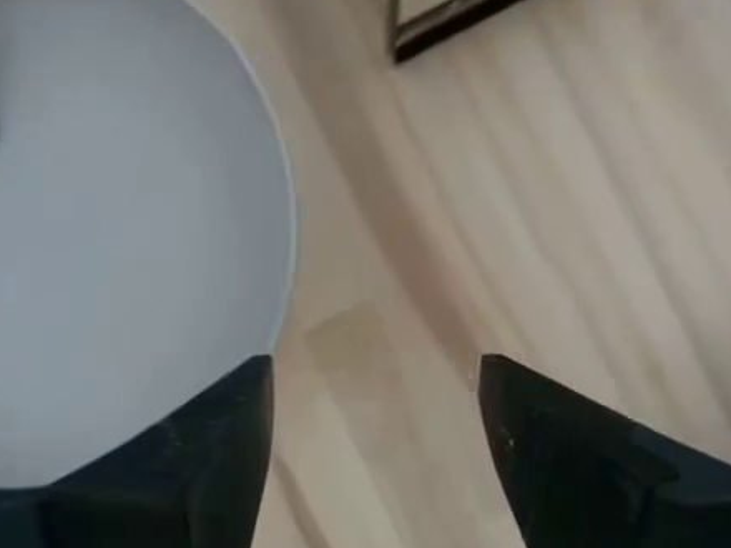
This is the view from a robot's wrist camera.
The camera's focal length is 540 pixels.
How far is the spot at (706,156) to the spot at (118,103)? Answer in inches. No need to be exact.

Just about 13 in.

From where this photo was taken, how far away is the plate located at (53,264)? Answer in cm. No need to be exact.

Somewhere near 20 cm.

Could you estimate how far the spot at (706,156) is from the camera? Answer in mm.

The depth is 330 mm.

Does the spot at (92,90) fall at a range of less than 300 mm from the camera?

Yes.

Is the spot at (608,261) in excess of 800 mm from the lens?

No.

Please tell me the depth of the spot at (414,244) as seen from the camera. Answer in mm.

332 mm, roughly.

